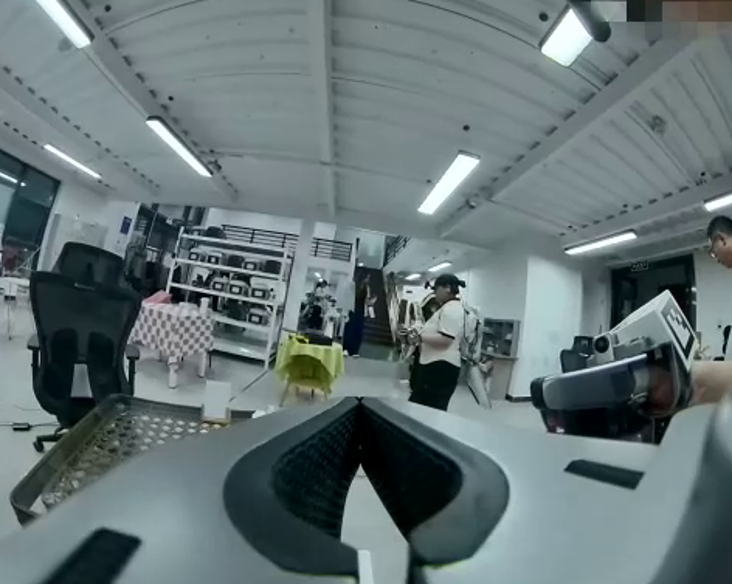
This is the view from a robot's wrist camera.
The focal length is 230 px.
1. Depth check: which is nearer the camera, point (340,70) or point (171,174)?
point (340,70)
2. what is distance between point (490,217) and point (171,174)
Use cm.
556
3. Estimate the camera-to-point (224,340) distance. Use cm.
363
